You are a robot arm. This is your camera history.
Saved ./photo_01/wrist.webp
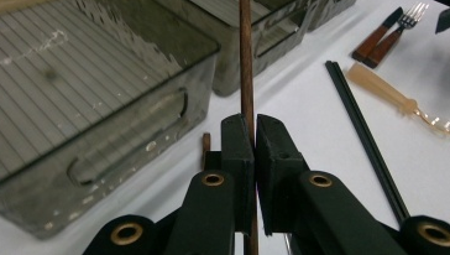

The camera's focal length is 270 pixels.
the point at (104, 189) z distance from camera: 0.18 m
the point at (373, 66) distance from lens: 0.32 m
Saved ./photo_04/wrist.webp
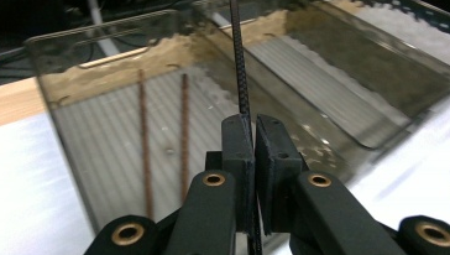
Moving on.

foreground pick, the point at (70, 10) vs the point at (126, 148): The point at (126, 148)
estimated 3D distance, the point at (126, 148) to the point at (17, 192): 0.09 m
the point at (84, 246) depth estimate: 0.20 m
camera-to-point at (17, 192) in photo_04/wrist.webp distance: 0.23 m
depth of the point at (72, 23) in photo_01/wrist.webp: 0.29 m
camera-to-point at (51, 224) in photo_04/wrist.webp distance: 0.21 m
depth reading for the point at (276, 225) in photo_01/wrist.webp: 0.08 m
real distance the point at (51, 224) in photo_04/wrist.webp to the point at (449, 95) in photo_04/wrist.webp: 0.36 m
